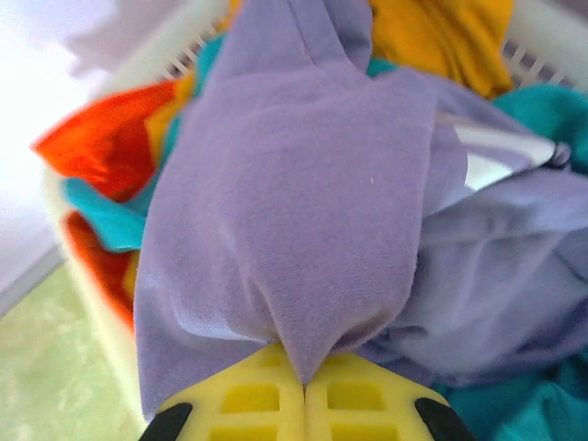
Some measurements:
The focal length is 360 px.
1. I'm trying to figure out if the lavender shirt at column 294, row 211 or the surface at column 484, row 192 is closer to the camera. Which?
the lavender shirt at column 294, row 211
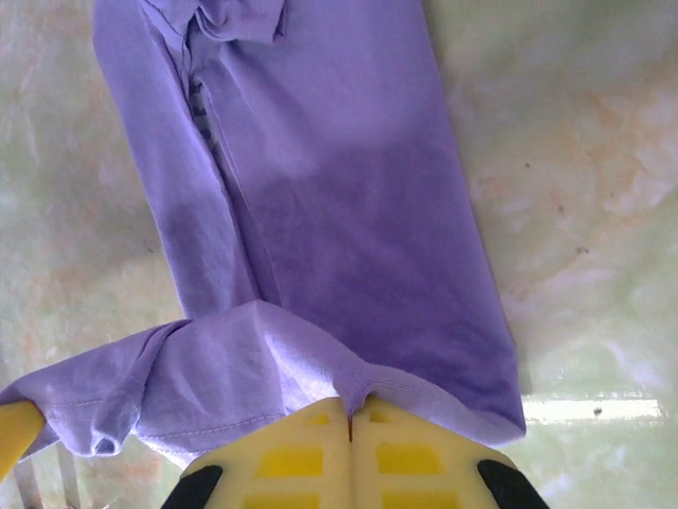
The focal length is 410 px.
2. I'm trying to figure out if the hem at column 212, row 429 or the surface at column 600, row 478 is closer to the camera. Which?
the hem at column 212, row 429
